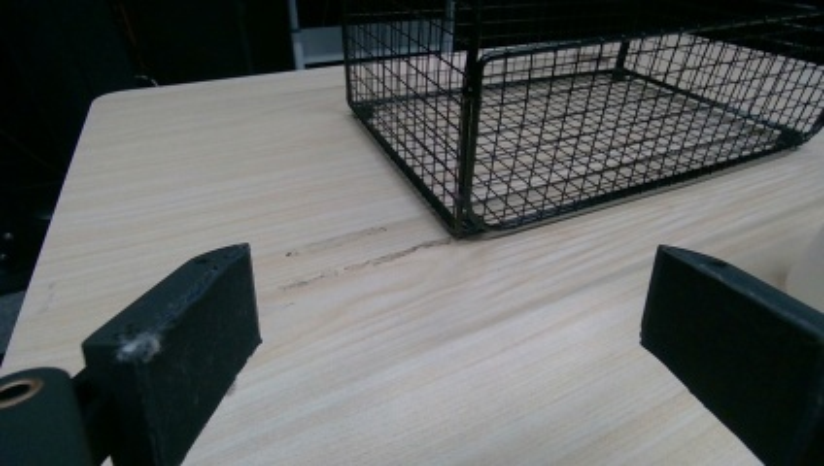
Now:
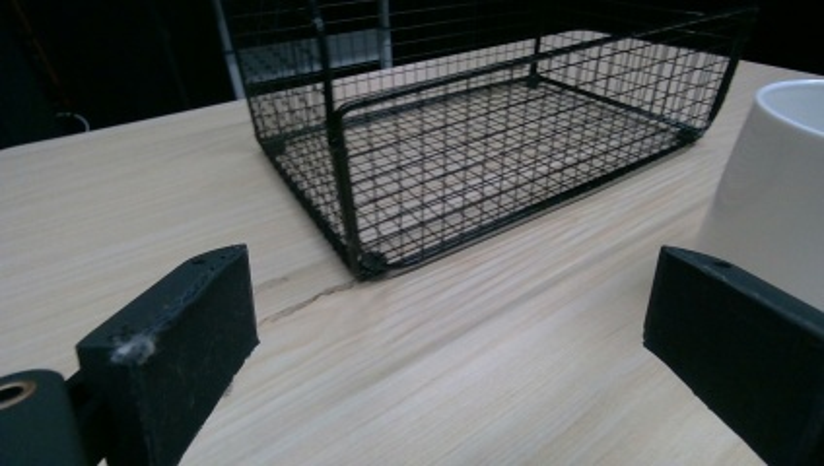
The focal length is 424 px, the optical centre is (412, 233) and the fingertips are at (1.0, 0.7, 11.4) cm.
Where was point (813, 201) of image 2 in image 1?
out of view
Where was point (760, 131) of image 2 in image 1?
out of view
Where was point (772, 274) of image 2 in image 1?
out of view
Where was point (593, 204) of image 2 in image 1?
[690, 195]
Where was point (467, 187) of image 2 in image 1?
[563, 160]
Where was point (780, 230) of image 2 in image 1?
out of view
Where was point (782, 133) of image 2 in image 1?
out of view
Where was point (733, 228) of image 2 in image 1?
out of view
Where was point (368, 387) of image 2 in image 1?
[472, 333]
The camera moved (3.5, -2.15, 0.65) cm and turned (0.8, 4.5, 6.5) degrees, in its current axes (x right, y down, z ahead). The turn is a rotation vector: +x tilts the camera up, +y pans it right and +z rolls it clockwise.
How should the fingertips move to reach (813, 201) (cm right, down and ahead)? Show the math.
Same point in image 1: out of view, so can't triangulate
Depth ≈ 13.4 cm
Right of the camera = (x − centre x) × depth ÷ focal length = (813 − 412) × 13.4 ÷ 424 = 12.7 cm
Down from the camera = (y − centre y) × depth ÷ focal length = (201 − 233) × 13.4 ÷ 424 = -1.0 cm
From the fingertips = (right, down, depth) − fingertips = (12.7, -1.0, 13.4) − (1.0, 0.7, 11.4) = (11.7, -1.7, 2.0) cm
Between the fingers? no
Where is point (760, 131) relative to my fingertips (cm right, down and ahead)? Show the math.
Same point in image 1: out of view, so can't triangulate
Depth ≈ 14.5 cm
Right of the camera ≈ 12.1 cm
Down from the camera ≈ -3.6 cm
From the fingertips = (right, down, depth) − fingertips = (12.1, -3.6, 14.5) − (1.0, 0.7, 11.4) = (11.1, -4.3, 3.1) cm
Between the fingers? no
